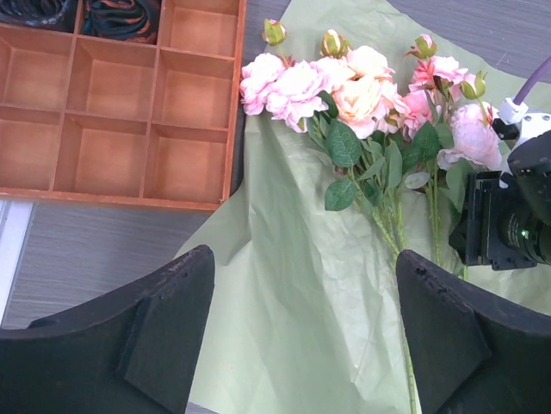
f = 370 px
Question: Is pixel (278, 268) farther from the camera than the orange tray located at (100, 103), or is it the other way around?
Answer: orange tray located at (100, 103)

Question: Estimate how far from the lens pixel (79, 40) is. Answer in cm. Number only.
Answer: 40.9

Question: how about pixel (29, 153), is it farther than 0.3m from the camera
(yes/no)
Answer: yes

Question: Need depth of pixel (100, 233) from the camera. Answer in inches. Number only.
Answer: 16.8

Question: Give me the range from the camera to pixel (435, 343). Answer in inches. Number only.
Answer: 3.9

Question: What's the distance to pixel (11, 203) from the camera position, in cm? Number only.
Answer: 43.6

